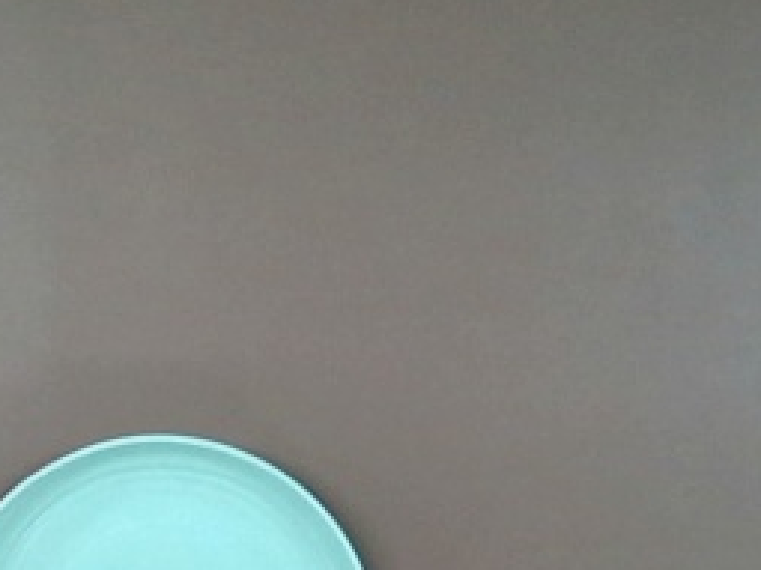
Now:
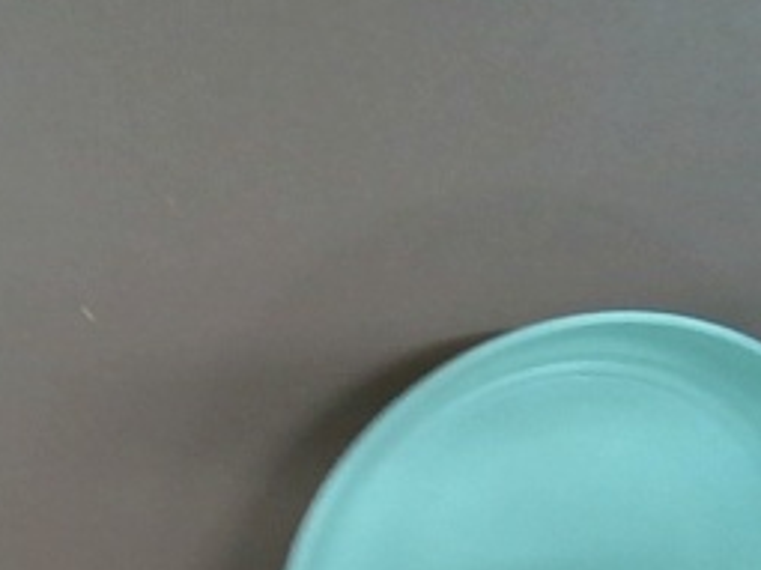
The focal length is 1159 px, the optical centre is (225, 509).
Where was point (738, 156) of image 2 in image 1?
[291, 353]
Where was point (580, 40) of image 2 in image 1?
[187, 271]
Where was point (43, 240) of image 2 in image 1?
out of view
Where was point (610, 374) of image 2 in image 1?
[189, 482]
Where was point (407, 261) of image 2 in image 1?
[68, 395]
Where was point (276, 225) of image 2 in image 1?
out of view
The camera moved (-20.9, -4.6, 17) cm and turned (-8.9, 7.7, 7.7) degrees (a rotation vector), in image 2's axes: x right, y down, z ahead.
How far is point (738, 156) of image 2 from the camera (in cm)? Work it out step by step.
In image 1: (291, 353)
Lens distortion: small
Without the rotation = (291, 353) rotated by (8.9, -7.7, -7.7) degrees = (100, 167)
Disparity in x = 100 - 738 = -638 px
Pixels from centre = 100 - 225 = -125 px
Depth = (focal length * move right - pixels from centre * move ahead) / disparity = (1159 * (-20.9) - (-125) * 17) / (-638) = (-24223.1 - (-2125)) / (-638) = -22098.1 / (-638) = 34.6 cm
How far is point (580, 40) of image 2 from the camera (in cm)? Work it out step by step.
In image 1: (187, 271)
Lens distortion: small
Without the rotation = (187, 271) rotated by (8.9, -7.7, -7.7) degrees = (-22, 89)
Disparity in x = -22 - 580 = -602 px
Pixels from centre = -22 - 225 = -247 px
Depth = (focal length * move right - pixels from centre * move ahead) / disparity = (1159 * (-20.9) - (-247) * 17) / (-602) = (-24223.1 - (-4199)) / (-602) = -20024.1 / (-602) = 33.3 cm
